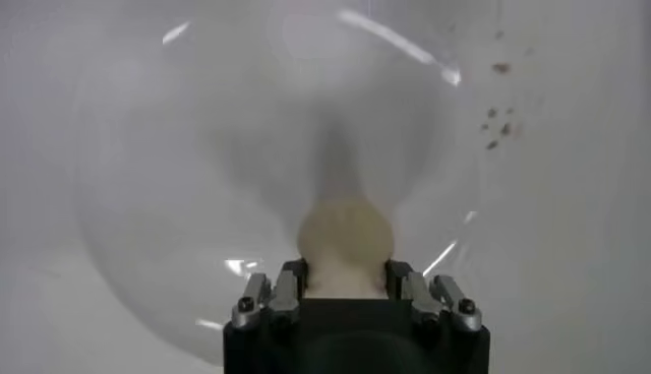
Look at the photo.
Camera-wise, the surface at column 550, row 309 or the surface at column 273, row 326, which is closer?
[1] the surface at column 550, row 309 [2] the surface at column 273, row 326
2
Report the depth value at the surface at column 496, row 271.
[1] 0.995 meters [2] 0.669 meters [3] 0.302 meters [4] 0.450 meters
3
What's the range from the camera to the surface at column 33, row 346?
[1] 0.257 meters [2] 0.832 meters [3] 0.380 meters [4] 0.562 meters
1
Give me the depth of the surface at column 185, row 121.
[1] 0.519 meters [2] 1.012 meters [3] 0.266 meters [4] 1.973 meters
3
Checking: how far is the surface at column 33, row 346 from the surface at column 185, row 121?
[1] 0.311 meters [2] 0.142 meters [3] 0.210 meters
3
